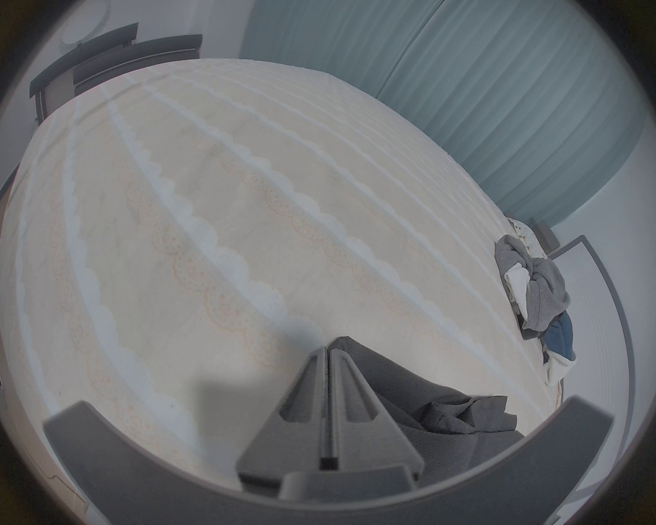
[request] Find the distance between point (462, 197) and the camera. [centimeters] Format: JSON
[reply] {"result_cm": 37.9}
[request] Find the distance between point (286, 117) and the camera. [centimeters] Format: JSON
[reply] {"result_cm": 20.3}
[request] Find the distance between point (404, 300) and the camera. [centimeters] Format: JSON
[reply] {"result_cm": 13.0}
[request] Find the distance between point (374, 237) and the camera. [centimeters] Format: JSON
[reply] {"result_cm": 14.9}
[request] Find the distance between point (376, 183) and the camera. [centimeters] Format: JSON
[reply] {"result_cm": 19.7}
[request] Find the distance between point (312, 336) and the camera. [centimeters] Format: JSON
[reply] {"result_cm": 9.3}
